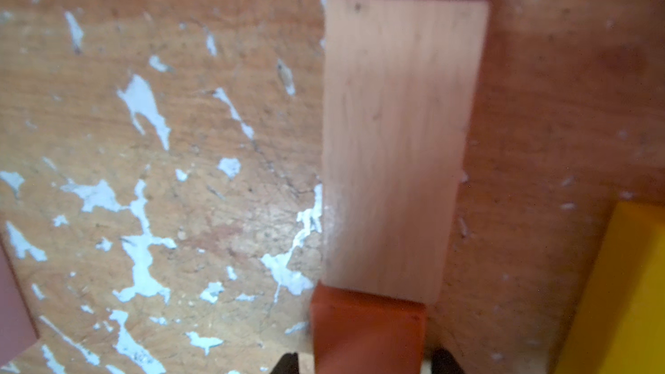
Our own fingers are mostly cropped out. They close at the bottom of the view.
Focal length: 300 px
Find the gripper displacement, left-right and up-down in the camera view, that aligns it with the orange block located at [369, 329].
0.0 centimeters to the left, 2.4 centimeters up

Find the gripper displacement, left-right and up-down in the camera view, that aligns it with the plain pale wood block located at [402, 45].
0.6 centimeters to the right, 8.6 centimeters up

